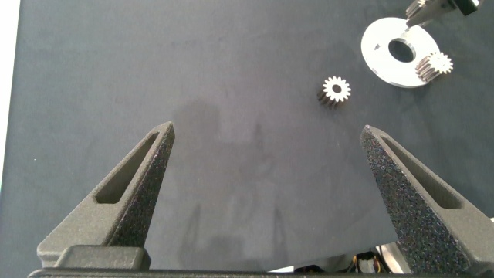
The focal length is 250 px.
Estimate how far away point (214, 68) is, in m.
0.393
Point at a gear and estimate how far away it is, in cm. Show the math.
Location: (335, 93)
Opposite edges: (329, 104), (341, 79)
Size in the image = sqrt((341 - 329)^2 + (104 - 79)^2) = 28 px
Real size: about 4.3 cm
Distance = focal length * real size / size in the image = 250 * 4.3 / 28 = 38.4 cm
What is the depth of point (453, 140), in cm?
39.7
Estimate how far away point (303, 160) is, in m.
0.359
